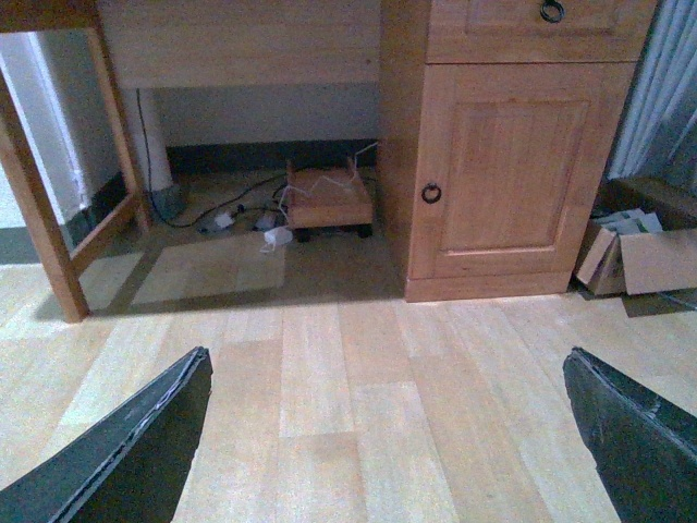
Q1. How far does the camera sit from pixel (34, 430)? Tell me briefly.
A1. Maybe 72.8 cm.

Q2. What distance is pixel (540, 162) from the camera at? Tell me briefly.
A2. The camera is 91.4 cm from pixel (540, 162).

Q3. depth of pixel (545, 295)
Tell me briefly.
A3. 104.6 cm from the camera.

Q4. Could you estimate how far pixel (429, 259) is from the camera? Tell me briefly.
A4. 100.3 cm or so.

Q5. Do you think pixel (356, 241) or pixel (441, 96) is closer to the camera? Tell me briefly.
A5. Going with pixel (441, 96).

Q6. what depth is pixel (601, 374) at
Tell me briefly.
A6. 8.8 cm from the camera.

